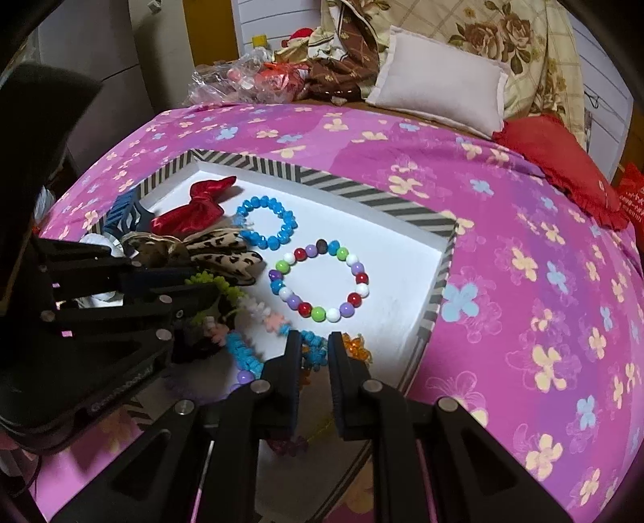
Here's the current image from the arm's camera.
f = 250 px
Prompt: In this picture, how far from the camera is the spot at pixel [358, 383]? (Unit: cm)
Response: Approx. 8.0 centimeters

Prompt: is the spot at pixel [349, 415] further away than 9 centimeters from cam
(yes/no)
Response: No

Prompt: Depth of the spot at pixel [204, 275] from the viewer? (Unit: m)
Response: Approx. 0.164 meters

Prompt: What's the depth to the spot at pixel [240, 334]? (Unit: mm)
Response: Approx. 157 millimeters

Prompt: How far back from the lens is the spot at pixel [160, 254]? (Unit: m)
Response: Approx. 0.170 meters

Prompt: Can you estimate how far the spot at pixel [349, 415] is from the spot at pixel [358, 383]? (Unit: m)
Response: Approx. 0.015 meters

